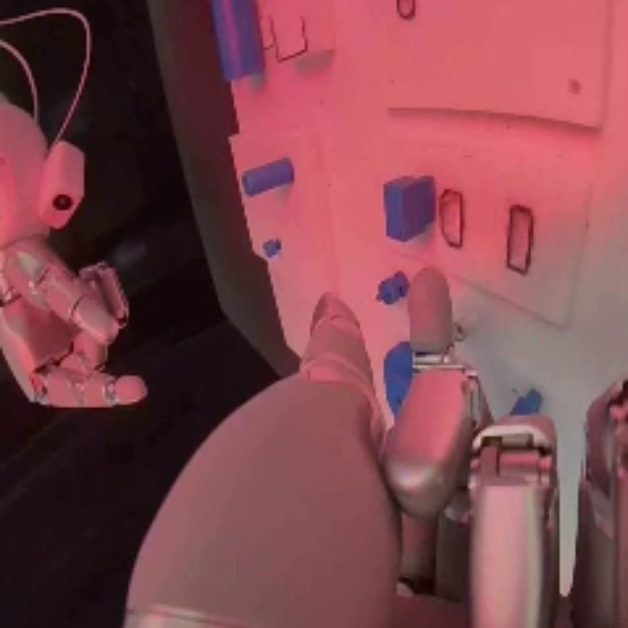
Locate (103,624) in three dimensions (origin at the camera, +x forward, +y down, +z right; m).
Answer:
(0.476, 0.407, -0.391)

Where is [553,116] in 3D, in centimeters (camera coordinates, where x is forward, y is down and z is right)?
(10.6, -6.2, 8.3)

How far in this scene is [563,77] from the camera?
0.324 ft

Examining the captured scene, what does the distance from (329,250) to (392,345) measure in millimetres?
78

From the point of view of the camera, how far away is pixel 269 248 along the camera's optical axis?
342 mm

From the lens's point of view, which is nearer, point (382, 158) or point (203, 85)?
point (382, 158)

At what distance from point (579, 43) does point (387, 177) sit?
12.1 centimetres

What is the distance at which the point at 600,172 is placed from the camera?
10.3 centimetres

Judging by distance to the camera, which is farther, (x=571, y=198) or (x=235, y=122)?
(x=235, y=122)

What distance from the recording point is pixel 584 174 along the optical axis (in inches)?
4.25

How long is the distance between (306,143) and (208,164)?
0.929 ft

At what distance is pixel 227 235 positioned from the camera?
20.43 inches

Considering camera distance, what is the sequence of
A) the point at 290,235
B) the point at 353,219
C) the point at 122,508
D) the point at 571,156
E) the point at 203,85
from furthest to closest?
the point at 122,508
the point at 203,85
the point at 290,235
the point at 353,219
the point at 571,156

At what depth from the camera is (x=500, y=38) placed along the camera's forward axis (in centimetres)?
11.4

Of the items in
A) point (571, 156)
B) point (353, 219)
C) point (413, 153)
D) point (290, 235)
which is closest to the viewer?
point (571, 156)

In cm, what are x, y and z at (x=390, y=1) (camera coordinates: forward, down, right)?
(15.3, -12.5, 3.2)

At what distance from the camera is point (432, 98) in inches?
5.96

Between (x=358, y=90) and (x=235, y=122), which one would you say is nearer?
(x=358, y=90)

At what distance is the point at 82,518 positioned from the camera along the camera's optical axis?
25.50 inches

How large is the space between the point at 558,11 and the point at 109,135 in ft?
2.953

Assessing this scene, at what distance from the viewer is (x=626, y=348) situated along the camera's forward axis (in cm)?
11.0

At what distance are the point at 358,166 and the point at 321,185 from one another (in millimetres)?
44
